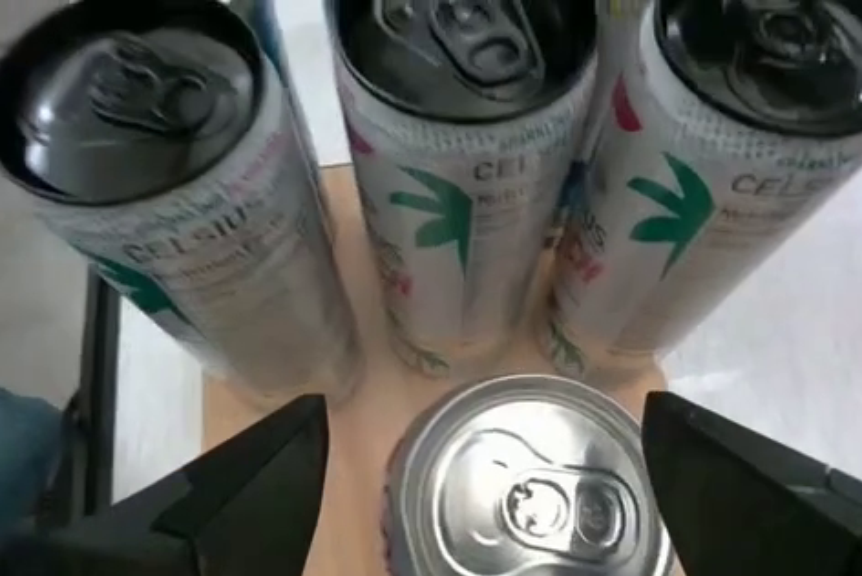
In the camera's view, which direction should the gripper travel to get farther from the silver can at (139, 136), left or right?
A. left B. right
B
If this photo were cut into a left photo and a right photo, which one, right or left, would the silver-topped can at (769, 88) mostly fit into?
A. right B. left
A
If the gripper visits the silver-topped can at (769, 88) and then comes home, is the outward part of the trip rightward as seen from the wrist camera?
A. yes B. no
A
